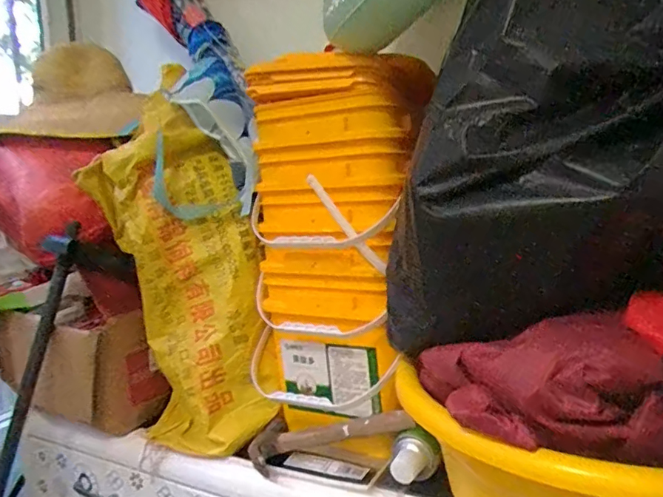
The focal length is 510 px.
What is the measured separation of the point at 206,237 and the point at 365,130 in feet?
1.106

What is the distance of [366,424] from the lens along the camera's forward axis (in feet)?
2.356

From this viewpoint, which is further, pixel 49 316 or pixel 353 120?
pixel 49 316

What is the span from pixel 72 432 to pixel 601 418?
2.898 feet

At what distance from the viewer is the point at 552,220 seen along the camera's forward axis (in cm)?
47.8

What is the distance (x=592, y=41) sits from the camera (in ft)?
1.492

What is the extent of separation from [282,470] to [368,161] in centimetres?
45.2

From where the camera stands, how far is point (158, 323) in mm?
874

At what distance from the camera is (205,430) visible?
80.7cm

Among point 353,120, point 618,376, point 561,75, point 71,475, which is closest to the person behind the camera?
point 618,376

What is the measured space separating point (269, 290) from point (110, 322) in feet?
0.919

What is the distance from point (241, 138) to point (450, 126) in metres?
0.434

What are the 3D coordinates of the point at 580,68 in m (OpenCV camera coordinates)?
(0.224, -0.162, 0.456)

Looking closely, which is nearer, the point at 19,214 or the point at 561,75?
the point at 561,75

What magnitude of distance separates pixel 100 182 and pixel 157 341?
0.951 feet

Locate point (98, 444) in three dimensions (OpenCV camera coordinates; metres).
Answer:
(-0.412, 0.345, 0.894)

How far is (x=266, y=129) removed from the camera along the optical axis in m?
0.758

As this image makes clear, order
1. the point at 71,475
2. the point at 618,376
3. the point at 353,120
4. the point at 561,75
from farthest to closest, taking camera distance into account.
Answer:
the point at 71,475 > the point at 353,120 > the point at 561,75 > the point at 618,376

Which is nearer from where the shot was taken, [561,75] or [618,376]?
[618,376]

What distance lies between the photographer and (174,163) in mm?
839

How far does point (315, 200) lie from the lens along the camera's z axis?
0.729 meters

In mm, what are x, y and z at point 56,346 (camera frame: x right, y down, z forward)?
(-446, 159, 823)

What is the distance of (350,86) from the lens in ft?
2.180
